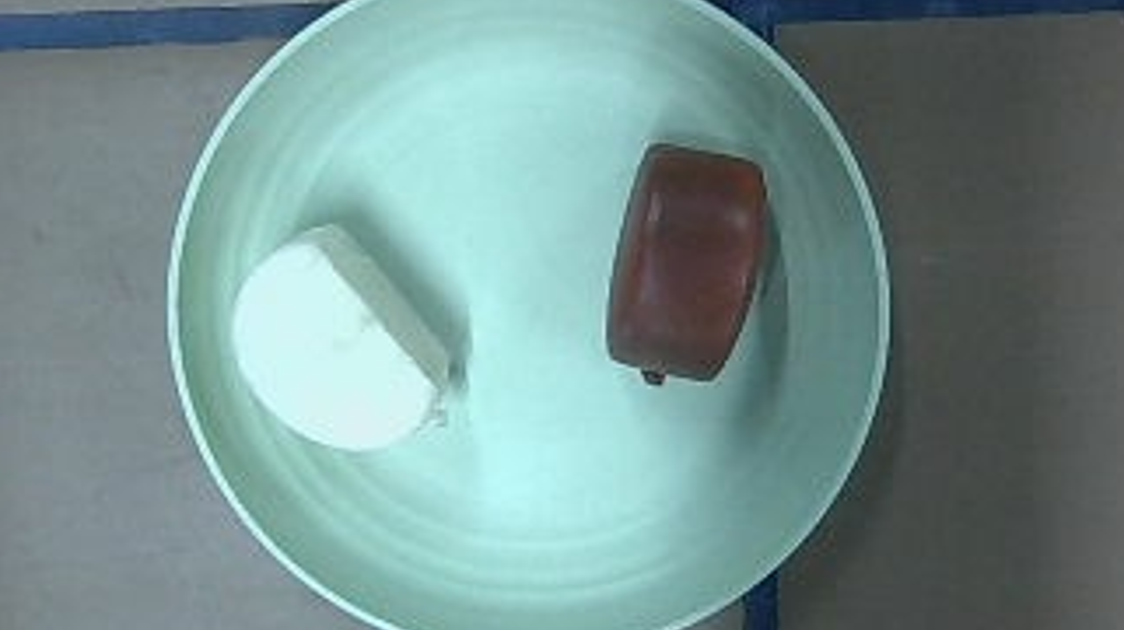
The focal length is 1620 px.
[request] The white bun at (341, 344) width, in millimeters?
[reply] Around 60 millimeters.
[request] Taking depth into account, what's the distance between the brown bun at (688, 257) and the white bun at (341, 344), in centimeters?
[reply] Around 9.6 centimeters.
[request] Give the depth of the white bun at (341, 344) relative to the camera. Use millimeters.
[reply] Around 436 millimeters.
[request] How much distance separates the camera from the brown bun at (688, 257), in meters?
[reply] Around 0.427 meters.
